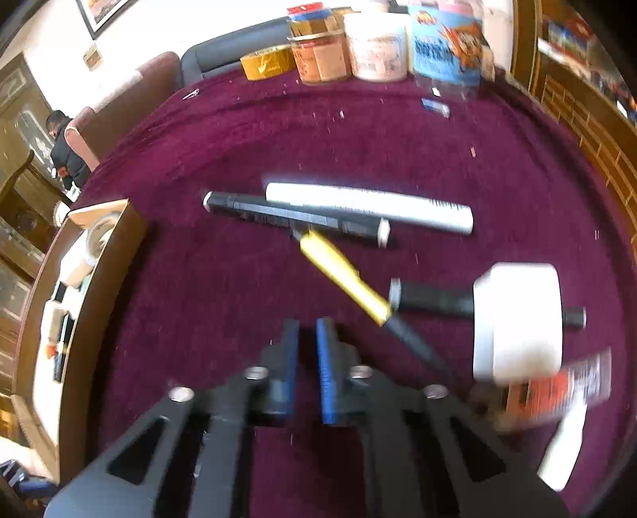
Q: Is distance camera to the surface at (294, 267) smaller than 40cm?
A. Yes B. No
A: A. Yes
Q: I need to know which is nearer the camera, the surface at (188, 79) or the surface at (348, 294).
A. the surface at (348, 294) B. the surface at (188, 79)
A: A. the surface at (348, 294)
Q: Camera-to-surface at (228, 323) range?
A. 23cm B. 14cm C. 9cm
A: B. 14cm
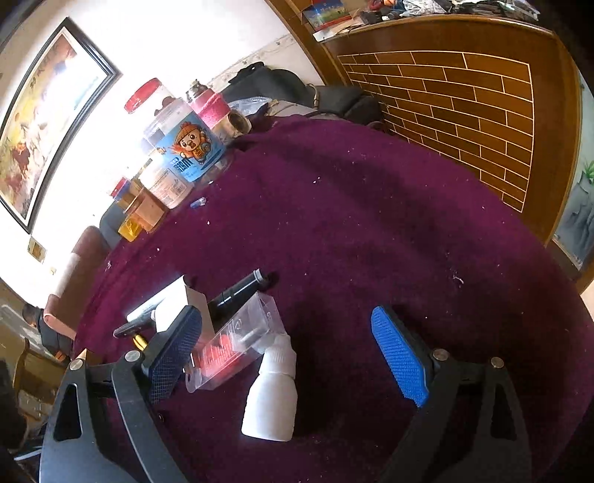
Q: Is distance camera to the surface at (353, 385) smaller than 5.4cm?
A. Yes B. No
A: B. No
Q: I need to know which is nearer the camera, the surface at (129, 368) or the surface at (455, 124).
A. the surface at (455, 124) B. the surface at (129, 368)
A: B. the surface at (129, 368)
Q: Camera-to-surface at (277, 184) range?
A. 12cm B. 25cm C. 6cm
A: B. 25cm
